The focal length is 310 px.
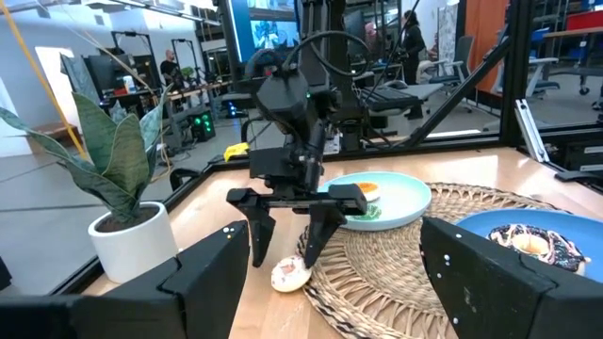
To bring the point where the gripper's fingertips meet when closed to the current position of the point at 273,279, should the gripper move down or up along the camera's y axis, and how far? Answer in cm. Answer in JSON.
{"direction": "down", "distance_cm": 10.6}

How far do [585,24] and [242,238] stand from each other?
510.7 cm

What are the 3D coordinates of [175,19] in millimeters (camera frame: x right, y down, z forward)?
(-1979, -2362, 4661)

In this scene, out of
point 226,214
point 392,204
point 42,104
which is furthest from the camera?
point 42,104

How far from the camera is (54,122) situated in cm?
403.9

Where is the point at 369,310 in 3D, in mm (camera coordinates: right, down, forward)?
(65, 136, 299)

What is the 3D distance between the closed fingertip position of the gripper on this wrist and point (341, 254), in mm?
294

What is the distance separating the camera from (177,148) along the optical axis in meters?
3.80

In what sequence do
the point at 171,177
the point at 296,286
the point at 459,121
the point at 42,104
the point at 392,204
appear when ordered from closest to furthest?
1. the point at 296,286
2. the point at 392,204
3. the point at 171,177
4. the point at 459,121
5. the point at 42,104

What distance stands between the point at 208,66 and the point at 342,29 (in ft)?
15.02

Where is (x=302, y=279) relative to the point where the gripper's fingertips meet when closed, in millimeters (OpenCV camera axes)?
(-11, 102, 235)

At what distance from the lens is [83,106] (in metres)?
0.32

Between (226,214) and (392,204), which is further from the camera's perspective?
(226,214)

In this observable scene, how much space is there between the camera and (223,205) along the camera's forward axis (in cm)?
58.5

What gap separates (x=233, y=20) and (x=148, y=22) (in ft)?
13.71

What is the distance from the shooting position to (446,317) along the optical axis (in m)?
0.28

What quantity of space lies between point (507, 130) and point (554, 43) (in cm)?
474.4

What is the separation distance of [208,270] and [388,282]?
30.1cm

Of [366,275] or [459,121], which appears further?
[459,121]

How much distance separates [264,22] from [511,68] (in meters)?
0.97

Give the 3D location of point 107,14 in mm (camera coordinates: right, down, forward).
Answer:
(-2716, -2187, 4173)

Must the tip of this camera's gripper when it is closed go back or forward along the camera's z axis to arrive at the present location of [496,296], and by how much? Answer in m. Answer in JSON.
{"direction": "back", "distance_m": 0.041}

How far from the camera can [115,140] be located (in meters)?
0.32

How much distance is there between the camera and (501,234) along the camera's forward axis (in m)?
0.32

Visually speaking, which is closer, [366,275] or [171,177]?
[366,275]

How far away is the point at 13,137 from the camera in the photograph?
4565mm

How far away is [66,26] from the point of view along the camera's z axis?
12.896 ft
